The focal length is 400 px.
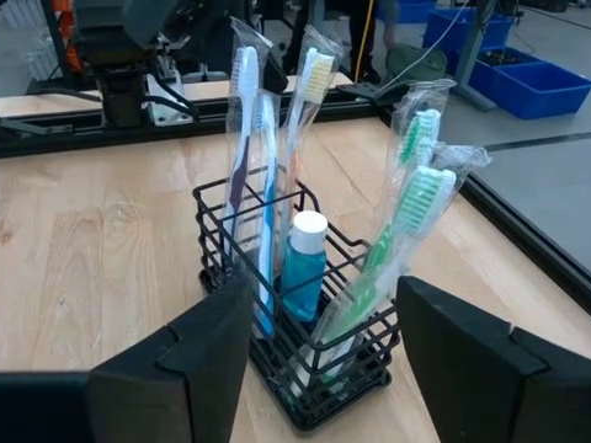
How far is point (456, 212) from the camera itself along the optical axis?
1.458 ft

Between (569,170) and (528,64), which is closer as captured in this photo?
(569,170)

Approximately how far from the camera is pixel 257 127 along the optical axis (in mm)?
256

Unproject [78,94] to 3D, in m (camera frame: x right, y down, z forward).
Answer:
(-0.322, -0.188, 0.573)

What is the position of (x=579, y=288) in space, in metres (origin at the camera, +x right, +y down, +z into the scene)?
(0.249, 0.059, 0.351)

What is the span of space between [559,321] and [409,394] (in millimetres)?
158

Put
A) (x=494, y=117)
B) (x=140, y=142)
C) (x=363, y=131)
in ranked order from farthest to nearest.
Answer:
(x=494, y=117), (x=363, y=131), (x=140, y=142)

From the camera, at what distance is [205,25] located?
0.259 metres

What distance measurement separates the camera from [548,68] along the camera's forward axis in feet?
9.218

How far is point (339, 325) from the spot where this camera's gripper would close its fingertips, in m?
0.102

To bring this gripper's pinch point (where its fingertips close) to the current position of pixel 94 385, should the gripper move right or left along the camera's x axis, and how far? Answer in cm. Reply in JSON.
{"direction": "left", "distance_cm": 2.5}

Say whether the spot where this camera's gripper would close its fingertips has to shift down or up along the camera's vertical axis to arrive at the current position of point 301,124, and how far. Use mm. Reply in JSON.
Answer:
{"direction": "up", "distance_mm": 78}

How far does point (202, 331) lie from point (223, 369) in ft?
0.036

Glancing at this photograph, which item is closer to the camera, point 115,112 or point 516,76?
point 115,112

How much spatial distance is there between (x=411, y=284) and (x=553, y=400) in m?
0.046

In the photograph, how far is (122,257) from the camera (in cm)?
36.0

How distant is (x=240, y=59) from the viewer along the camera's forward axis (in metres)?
0.242

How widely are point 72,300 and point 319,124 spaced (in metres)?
0.402

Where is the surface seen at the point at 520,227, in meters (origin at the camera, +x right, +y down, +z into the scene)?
(0.225, 0.006, 0.402)

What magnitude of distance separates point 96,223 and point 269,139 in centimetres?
23.5

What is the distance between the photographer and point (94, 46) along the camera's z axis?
0.421 metres

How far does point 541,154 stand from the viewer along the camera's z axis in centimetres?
232.1

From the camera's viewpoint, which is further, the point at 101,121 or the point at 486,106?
the point at 486,106

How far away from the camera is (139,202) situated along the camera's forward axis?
0.422 metres

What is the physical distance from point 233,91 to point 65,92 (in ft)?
1.525

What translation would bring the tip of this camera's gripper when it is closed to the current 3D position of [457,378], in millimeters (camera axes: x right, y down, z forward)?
(23, 11, -34)

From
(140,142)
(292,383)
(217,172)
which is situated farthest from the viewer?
(140,142)
